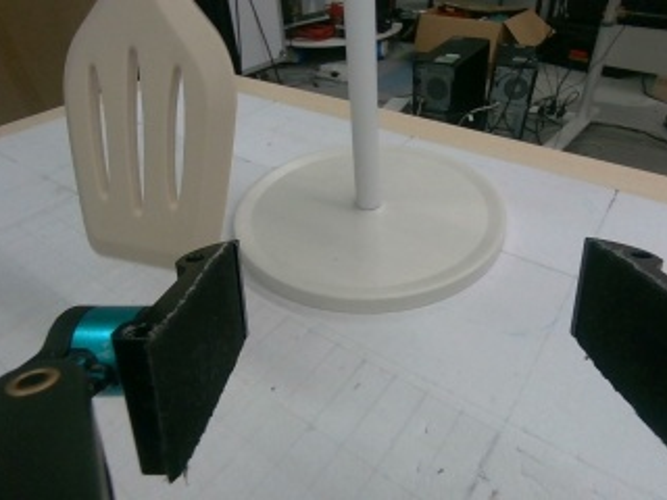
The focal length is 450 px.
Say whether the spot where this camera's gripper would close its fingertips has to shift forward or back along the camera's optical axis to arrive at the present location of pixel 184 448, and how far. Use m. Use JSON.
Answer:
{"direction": "back", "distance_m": 0.037}

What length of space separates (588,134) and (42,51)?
2182mm

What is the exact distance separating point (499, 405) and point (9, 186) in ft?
1.532

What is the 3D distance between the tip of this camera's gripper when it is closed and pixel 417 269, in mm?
184

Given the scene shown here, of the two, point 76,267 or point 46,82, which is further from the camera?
point 46,82

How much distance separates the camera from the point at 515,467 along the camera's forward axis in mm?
199

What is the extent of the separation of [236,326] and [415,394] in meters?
0.159

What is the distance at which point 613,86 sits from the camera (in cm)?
229.9

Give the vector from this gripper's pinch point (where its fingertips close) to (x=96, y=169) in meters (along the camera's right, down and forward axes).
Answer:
(-0.108, -0.038, 0.071)

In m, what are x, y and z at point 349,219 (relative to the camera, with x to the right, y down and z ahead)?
(0.012, -0.023, 0.340)

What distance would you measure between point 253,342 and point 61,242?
198mm

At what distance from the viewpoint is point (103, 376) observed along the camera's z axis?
0.236 feet

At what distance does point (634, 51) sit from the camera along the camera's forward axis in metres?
1.585

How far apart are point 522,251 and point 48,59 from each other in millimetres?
1988

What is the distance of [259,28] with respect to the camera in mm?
2368

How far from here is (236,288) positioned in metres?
0.102

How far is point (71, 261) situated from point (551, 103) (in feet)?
7.091

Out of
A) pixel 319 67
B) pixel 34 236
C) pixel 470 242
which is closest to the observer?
pixel 470 242

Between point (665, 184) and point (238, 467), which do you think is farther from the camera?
point (665, 184)

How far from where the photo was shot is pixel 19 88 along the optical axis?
169.3 cm

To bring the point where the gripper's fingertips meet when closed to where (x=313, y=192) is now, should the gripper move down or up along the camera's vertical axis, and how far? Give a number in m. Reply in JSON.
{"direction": "up", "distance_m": 0.053}

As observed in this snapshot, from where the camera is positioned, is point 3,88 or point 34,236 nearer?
point 34,236

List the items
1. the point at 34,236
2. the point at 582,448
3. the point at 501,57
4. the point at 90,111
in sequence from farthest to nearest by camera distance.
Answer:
the point at 501,57 → the point at 34,236 → the point at 582,448 → the point at 90,111

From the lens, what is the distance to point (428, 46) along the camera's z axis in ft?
8.064

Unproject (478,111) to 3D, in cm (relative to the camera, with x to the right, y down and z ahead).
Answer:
(57.2, -54.6, 174.9)

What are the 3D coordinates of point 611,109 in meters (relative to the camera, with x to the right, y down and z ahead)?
(1.328, -0.673, 2.069)

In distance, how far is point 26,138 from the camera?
531 millimetres
